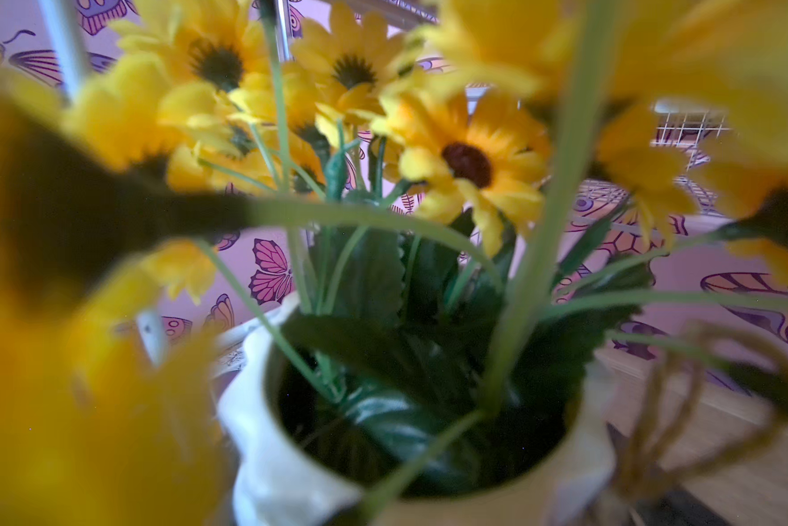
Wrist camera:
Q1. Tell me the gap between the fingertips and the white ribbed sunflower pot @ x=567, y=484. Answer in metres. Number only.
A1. 0.04

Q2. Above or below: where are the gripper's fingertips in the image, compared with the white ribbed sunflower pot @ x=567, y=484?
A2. above

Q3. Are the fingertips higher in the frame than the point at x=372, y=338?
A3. no

